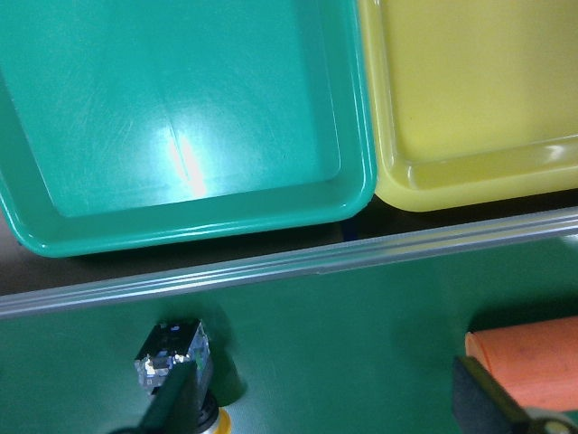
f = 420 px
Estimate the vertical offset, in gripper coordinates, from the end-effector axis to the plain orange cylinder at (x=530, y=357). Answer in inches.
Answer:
down by 0.8 inches
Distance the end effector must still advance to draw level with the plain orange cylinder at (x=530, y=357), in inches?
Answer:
about 2.1 inches
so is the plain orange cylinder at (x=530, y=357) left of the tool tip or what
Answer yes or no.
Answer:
no
